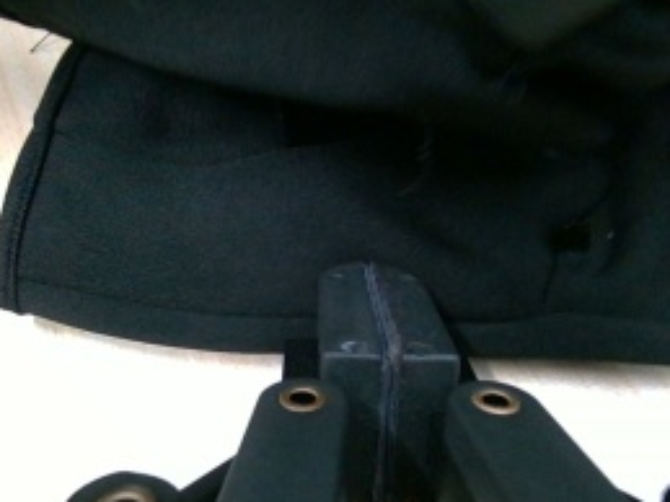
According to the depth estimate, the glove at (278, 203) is 11.5 centimeters from the camera.
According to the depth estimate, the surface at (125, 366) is 10.5 centimeters from the camera.
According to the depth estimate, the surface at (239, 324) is 10.7 centimeters from the camera.
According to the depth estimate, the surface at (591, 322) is 10.9 centimeters from the camera.
